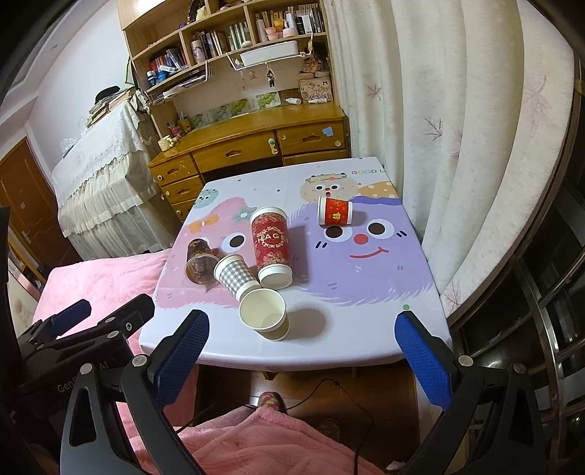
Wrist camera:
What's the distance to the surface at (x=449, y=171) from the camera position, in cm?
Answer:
Its depth is about 30.0 cm.
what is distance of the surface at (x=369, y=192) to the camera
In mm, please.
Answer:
646 mm, roughly.
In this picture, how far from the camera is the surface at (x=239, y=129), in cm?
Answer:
113.8 cm.
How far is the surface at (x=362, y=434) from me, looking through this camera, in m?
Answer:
I'd estimate 0.724 m.
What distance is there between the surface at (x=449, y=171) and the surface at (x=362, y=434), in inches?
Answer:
Roughly 40.6 in.
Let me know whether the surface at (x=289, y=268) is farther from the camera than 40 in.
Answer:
No.
